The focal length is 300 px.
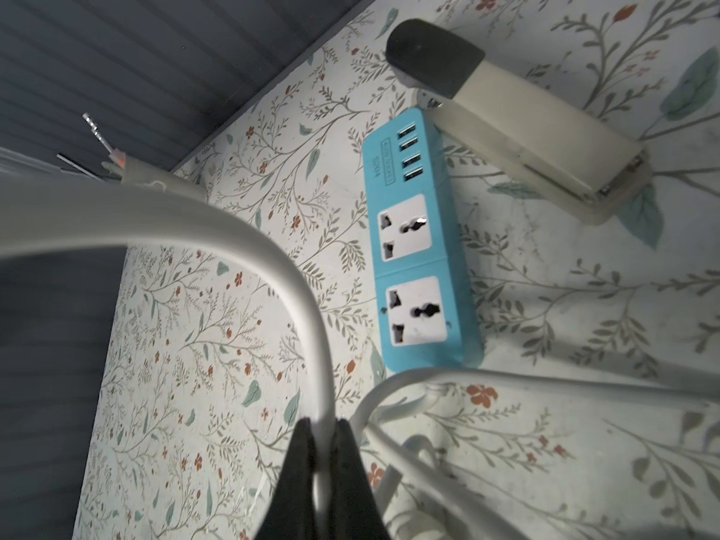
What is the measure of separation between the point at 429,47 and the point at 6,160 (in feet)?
2.836

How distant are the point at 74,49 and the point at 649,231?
2.006 feet

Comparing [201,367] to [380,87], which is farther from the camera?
[201,367]

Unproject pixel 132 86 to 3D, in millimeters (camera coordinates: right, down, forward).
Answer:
(-347, -261, 421)

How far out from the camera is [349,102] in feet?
0.945

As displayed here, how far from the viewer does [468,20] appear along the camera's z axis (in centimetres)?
22.7

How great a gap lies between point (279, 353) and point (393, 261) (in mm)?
155

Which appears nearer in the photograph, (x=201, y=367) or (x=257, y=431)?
(x=257, y=431)

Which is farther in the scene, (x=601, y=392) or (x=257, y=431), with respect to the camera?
(x=257, y=431)

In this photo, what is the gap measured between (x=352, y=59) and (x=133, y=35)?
29.7 centimetres

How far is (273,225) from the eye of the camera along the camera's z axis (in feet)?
1.069

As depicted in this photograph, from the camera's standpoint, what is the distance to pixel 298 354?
0.883ft

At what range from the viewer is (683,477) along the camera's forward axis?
0.441 feet

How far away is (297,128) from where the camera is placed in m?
0.333

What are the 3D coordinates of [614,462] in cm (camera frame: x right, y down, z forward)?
(10.9, 7.7, 14.5)

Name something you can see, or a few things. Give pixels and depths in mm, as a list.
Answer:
- blue power strip (417, 262): 182 mm
- beige stapler (520, 117): 152 mm

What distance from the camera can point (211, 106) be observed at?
18.44 inches

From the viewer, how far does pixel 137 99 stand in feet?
1.463
